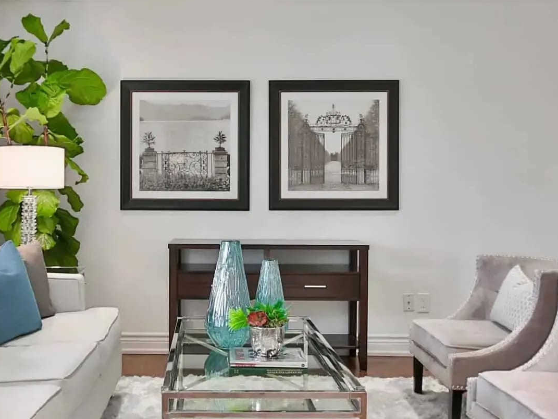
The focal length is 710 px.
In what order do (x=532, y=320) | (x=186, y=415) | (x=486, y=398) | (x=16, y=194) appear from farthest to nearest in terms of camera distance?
1. (x=16, y=194)
2. (x=532, y=320)
3. (x=486, y=398)
4. (x=186, y=415)

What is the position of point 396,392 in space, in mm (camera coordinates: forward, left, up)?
(3800, -616, -967)

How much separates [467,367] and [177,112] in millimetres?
2556

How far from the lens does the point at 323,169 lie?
4.75m

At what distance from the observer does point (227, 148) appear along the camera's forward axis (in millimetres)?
4711

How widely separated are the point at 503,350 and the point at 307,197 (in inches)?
77.8

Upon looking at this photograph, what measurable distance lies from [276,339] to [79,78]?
2397 mm

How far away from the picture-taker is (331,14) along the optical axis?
4744 millimetres

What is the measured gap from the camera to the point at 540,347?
9.88 ft

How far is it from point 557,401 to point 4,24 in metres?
3.99

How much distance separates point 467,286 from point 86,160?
2.68m

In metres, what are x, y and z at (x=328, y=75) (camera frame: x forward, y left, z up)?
(4.75, -0.32, 0.88)

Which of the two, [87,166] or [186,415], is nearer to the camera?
[186,415]

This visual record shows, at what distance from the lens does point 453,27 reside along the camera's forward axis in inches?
189

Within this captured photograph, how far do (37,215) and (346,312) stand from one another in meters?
2.08

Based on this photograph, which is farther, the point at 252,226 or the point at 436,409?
the point at 252,226

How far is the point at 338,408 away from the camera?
2.34m

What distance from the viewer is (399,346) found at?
4814mm

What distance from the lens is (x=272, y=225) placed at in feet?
15.5

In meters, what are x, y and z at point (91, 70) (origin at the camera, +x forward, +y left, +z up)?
(4.51, 1.21, 0.89)

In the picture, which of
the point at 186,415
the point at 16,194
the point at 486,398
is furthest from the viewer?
the point at 16,194

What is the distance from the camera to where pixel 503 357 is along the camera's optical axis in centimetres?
304

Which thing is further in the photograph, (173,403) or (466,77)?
(466,77)
